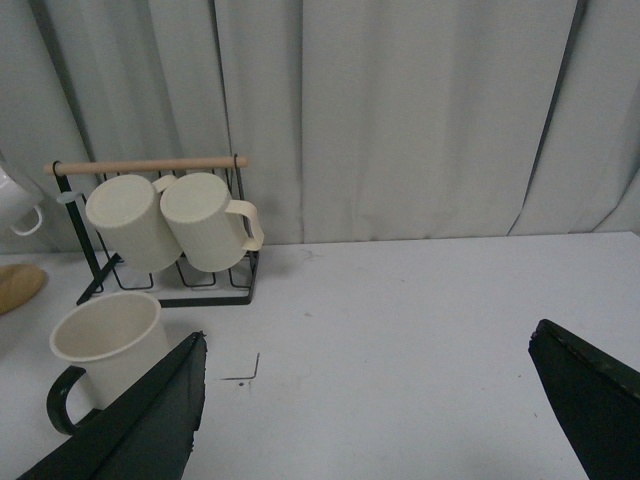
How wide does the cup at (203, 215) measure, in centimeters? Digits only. 8.7
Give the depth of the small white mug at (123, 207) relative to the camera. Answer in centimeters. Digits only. 42.2
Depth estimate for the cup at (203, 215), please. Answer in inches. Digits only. 16.4
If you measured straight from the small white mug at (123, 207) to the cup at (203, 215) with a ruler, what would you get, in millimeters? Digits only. 88
